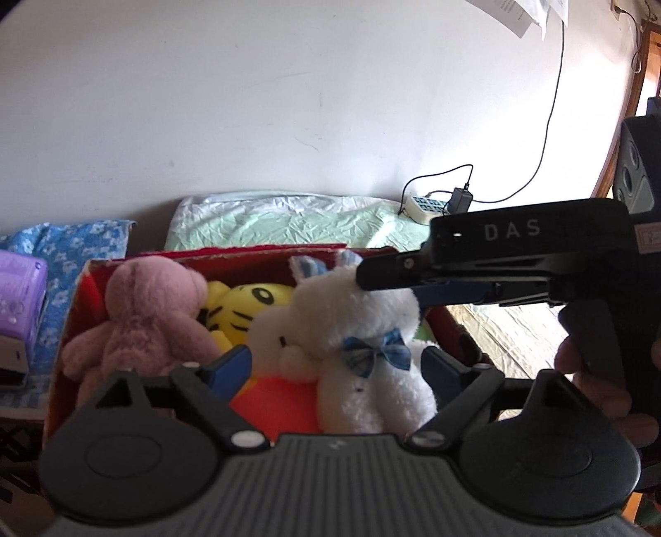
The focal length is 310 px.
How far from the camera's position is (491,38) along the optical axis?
52.9cm

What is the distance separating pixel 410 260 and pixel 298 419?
10.8 cm

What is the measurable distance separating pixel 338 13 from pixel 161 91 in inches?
14.35

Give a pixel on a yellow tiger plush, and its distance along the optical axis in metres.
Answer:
[244,306], 0.193 metres

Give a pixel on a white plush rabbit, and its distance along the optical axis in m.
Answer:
(351, 331), 0.162 m

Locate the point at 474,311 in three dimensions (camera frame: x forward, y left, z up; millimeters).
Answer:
(460, -214, -58)

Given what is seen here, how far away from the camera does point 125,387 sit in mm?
75

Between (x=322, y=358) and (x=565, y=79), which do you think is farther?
(x=565, y=79)

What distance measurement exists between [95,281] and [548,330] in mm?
636

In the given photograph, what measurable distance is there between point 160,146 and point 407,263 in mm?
572

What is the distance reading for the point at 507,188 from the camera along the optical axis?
869 mm

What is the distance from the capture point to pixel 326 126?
0.586m

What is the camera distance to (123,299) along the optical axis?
0.140 meters

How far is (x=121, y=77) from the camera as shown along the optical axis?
36.6 cm

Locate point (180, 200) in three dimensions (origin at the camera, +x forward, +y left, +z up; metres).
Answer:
(0.566, 0.334, 0.156)

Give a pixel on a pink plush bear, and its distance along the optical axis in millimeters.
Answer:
(141, 314), 142 millimeters

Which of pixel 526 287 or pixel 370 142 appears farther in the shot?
pixel 370 142

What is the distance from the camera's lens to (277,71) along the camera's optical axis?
480mm

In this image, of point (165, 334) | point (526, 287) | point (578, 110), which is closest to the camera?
point (165, 334)

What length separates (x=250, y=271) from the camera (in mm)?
246
